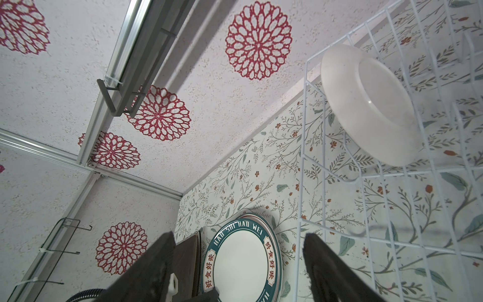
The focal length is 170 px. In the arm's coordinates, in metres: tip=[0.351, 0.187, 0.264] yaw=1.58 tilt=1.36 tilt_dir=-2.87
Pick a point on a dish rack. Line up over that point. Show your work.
Dish rack: at (358, 183)
Going straight down, the gripper lands at: (391, 283)
Gap right in the picture ≈ 0.020 m (measured parallel to the ground, though from here the point appears left of the landing spot)
Gap up in the picture ≈ 0.125 m
Picture right, in the arm's axes = (cos(yaw), sin(yaw)) = (cos(1.58), sin(1.58)) = (-0.009, 1.000)
Picture up, in the arm's axes = (-sin(yaw), cos(yaw)) = (-1.000, -0.009)
Move = gap right × picture right + gap up × picture up = 0.020 × (-0.009, 1.000) + 0.125 × (-1.000, -0.009) = (-0.125, 0.019) m
New position = tip + move = (0.351, 0.187) + (-0.125, 0.019) = (0.226, 0.206) m
Length of the move = √((-0.125)² + 0.019²) = 0.126 m
Lined up before the move (within 0.02 m)? 0.126 ≥ 0.02, so no
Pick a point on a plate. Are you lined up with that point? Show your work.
Plate: at (368, 98)
Going straight down, the gripper lands at: (391, 283)
Gap right in the picture ≈ 0.095 m (measured parallel to the ground, though from here the point appears left of the landing spot)
Gap up in the picture ≈ 0.141 m
Picture right, in the arm's axes = (cos(yaw), sin(yaw)) = (cos(1.58), sin(1.58)) = (-0.009, 1.000)
Picture up, in the arm's axes = (-sin(yaw), cos(yaw)) = (-1.000, -0.009)
Move = gap right × picture right + gap up × picture up = 0.095 × (-0.009, 1.000) + 0.141 × (-1.000, -0.009) = (-0.142, 0.094) m
New position = tip + move = (0.351, 0.187) + (-0.142, 0.094) = (0.209, 0.281) m
Length of the move = √((-0.142)² + 0.094²) = 0.170 m
Lined up (within 0.02 m)? 0.170 ≥ 0.02, so no
